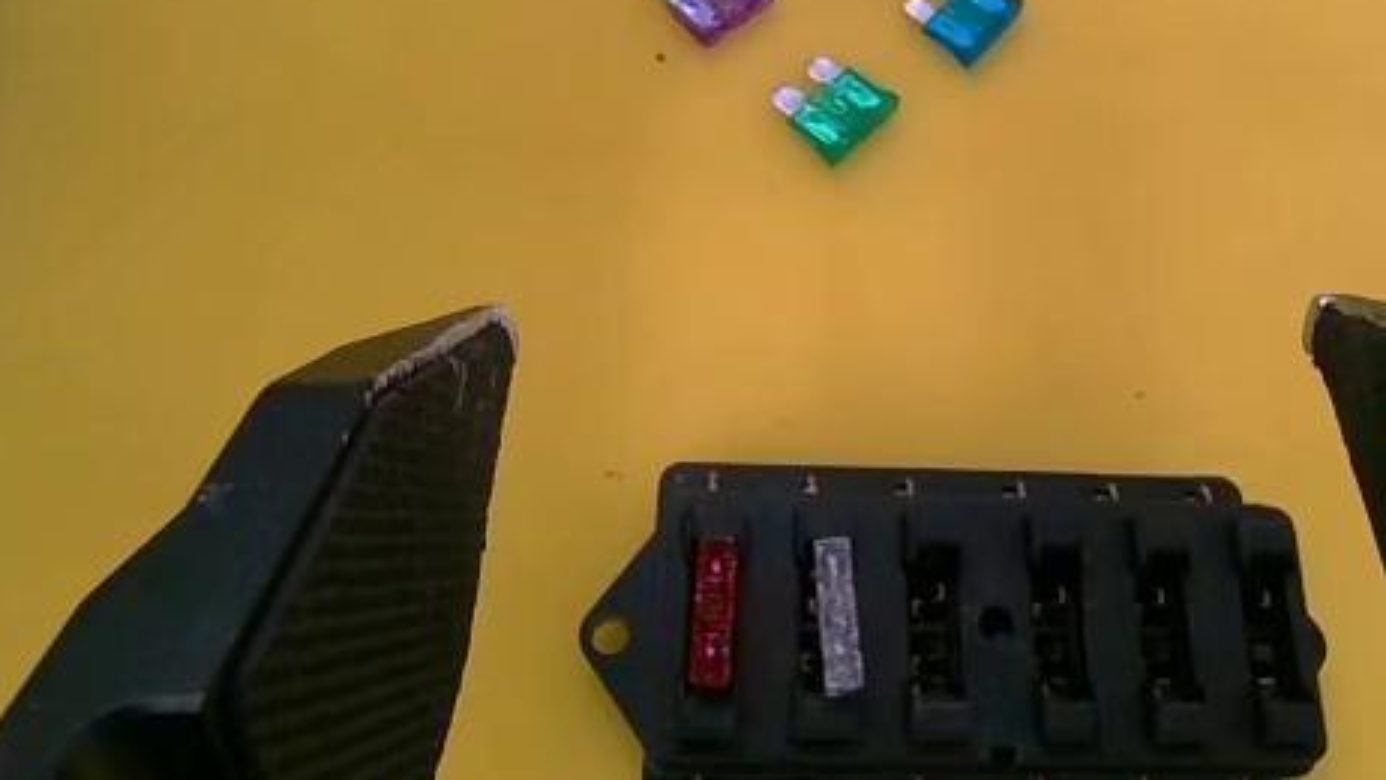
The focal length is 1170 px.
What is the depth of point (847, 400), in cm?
19.1
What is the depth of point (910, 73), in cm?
22.2
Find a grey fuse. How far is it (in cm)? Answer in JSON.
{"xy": [835, 613], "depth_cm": 14.8}
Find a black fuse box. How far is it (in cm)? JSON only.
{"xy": [964, 643], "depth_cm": 15.2}
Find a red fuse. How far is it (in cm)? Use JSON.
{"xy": [715, 613], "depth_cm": 14.6}
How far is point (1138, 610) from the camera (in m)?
0.16
